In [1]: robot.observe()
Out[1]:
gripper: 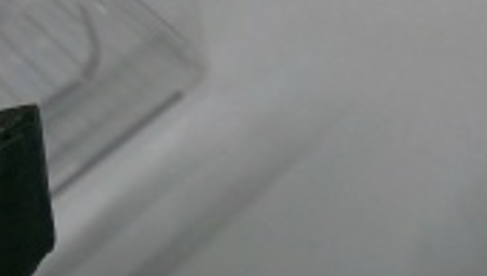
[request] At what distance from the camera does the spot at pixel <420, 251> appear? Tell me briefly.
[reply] Roughly 16.5 centimetres.
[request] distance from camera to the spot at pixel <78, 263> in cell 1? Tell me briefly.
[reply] Looks like 16.9 centimetres.
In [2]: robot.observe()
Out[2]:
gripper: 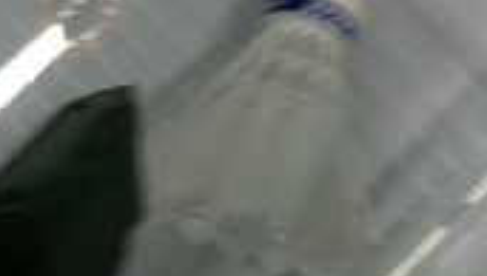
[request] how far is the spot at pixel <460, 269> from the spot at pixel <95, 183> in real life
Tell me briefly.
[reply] My estimate is 13.3 centimetres.
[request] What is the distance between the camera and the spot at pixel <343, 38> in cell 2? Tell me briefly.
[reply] Looks like 17.2 centimetres.
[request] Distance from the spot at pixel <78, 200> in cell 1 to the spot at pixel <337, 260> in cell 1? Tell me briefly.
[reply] Just about 7.4 centimetres.
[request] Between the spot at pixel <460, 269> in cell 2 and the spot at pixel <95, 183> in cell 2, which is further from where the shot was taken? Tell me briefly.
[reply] The spot at pixel <460, 269> in cell 2 is farther.
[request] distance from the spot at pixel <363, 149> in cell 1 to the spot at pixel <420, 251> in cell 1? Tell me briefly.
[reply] Somewhere around 3.4 centimetres.
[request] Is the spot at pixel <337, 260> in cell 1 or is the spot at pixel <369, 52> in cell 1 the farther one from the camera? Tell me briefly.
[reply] The spot at pixel <369, 52> in cell 1 is deeper.
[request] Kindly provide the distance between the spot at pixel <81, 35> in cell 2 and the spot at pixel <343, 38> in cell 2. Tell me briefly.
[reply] I'd say 7.7 centimetres.
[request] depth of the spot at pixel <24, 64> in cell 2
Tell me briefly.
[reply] Around 18.8 centimetres.
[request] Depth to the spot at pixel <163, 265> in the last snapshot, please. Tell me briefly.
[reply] Approximately 18.7 centimetres.
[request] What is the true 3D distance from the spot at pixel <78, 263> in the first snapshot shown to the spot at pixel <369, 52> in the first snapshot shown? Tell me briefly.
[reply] It's about 10.8 centimetres.
